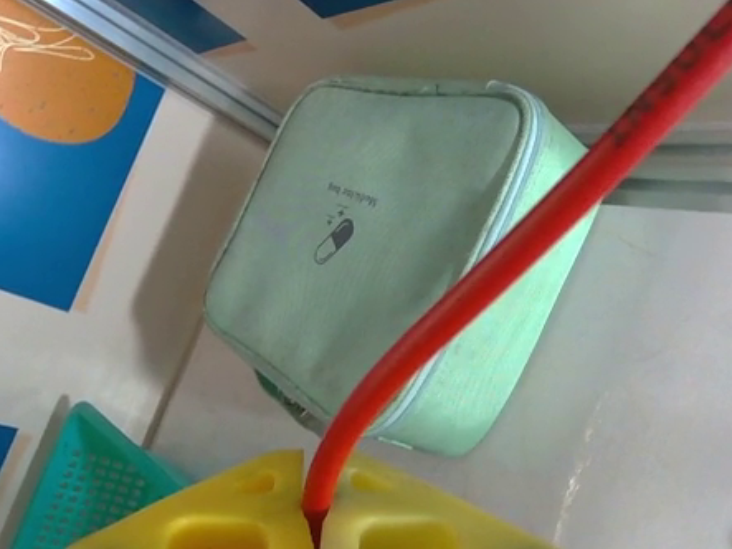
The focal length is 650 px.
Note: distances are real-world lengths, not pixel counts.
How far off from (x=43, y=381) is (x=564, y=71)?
0.547 metres

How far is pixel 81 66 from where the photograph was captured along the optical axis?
23.71 inches

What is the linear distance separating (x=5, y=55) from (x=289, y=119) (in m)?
0.276

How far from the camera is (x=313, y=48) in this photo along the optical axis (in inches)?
20.99

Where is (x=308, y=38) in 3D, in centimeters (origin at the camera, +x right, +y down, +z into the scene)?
(-4.7, -19.1, 52.0)

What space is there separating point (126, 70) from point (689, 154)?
509 millimetres

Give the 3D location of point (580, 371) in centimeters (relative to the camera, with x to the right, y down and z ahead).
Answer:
(12.2, 5.5, 38.6)

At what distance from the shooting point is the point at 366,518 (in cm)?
7.3

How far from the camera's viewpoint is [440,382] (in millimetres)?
363

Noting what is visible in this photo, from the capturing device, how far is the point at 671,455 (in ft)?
1.112

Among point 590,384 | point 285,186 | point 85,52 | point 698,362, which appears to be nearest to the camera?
point 698,362

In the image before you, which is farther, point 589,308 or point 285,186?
point 285,186

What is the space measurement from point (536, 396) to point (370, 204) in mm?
157

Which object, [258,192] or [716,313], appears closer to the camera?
[716,313]

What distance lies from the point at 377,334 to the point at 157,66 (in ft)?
1.346

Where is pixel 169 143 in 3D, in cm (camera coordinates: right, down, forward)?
(-21.1, -14.1, 67.5)

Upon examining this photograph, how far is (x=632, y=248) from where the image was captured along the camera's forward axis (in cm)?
39.1

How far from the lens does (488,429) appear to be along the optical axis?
1.342 ft

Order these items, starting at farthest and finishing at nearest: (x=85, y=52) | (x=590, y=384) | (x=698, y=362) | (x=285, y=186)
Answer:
(x=85, y=52), (x=285, y=186), (x=590, y=384), (x=698, y=362)

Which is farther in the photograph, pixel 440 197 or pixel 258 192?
pixel 258 192

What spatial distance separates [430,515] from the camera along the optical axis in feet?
0.245

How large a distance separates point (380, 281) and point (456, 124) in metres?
0.105

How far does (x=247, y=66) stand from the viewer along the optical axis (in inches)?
24.61
